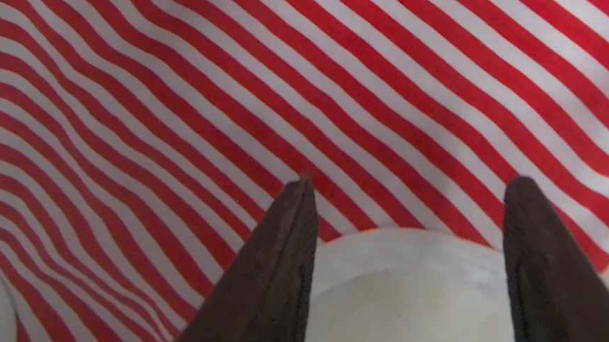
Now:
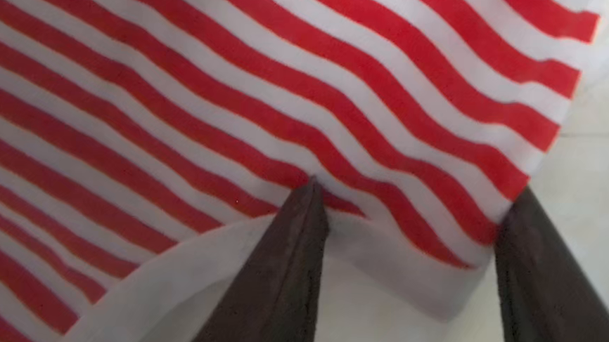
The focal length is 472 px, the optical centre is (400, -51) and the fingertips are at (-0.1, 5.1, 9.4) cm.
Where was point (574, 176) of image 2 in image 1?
out of view
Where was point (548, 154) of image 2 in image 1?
out of view
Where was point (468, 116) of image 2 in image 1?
[589, 168]
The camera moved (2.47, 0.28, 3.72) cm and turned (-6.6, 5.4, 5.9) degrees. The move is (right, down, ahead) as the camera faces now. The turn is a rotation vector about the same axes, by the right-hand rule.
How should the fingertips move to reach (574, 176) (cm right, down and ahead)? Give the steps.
In image 1: out of view, so can't triangulate
Estimated depth ≈ 9.3 cm
Right of the camera ≈ 3.4 cm
Down from the camera ≈ 4.2 cm
From the fingertips = (right, down, depth) - fingertips = (3.4, 4.2, 9.3) - (-0.1, 5.1, 9.4) = (3.5, -0.9, -0.1) cm
Would closing now pinch that exact spot? maybe
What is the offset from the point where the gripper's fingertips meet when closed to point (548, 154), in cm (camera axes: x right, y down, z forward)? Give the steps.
In image 1: out of view, so can't triangulate
Estimated depth ≈ 9.2 cm
Right of the camera ≈ 2.9 cm
Down from the camera ≈ 3.7 cm
From the fingertips = (right, down, depth) - fingertips = (2.9, 3.7, 9.2) - (-0.1, 5.1, 9.4) = (3.0, -1.4, -0.2) cm
Would closing now pinch that exact spot? maybe
